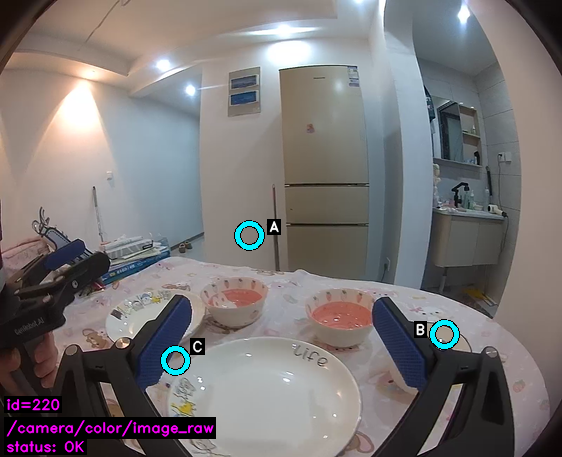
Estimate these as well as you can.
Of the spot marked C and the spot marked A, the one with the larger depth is the spot marked A.
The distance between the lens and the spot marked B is 208mm.
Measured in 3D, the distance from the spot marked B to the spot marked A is 1838mm.
